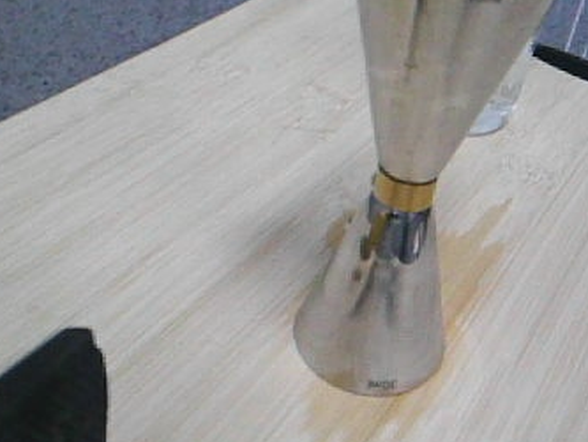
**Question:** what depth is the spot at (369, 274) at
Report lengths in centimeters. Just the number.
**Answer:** 22.0

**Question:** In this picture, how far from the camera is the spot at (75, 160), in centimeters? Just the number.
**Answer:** 28.3

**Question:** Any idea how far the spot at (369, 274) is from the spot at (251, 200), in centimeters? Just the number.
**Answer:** 7.0

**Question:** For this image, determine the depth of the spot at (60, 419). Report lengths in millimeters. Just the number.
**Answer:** 99

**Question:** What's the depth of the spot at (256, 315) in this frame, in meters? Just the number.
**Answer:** 0.242

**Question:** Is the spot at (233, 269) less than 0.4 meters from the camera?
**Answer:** yes

